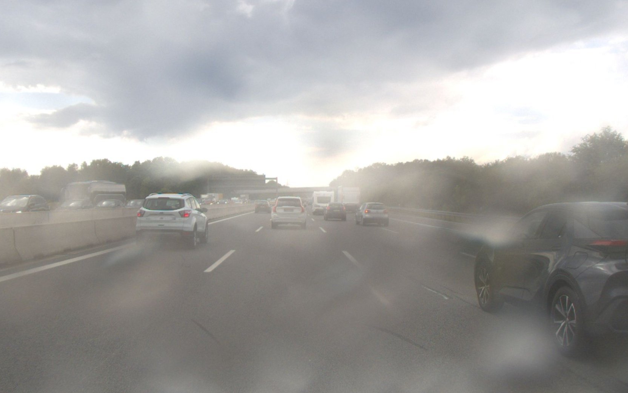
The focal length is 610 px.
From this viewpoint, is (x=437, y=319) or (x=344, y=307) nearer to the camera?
(x=437, y=319)

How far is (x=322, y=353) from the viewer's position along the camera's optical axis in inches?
246

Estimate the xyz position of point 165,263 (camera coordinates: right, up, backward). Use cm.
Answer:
(-363, -156, -1490)

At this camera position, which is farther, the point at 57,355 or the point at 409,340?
the point at 409,340

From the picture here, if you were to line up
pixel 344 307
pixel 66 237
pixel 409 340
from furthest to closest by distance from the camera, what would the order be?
pixel 66 237 → pixel 344 307 → pixel 409 340

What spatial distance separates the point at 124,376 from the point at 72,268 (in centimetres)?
897

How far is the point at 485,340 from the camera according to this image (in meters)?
6.95

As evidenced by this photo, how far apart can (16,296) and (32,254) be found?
6.19 meters

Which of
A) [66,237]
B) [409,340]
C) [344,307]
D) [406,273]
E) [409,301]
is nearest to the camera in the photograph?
[409,340]

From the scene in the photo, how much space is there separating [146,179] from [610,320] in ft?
44.6

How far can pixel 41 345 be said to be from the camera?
6.42 m

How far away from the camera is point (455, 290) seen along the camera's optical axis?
10.9 metres

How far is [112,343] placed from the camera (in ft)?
21.4

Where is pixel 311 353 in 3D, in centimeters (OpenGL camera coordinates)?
(-3, -153, -628)

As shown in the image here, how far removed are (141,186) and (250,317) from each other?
9.87 metres

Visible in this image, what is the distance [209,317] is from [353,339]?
222 centimetres

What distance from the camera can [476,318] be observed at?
8.25m

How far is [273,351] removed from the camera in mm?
6241

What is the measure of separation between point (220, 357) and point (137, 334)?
150cm

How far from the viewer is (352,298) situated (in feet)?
32.4

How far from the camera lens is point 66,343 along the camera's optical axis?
21.6ft

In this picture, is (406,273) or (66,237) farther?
(66,237)

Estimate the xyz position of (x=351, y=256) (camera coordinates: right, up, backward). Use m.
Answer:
(1.05, -1.62, -17.38)
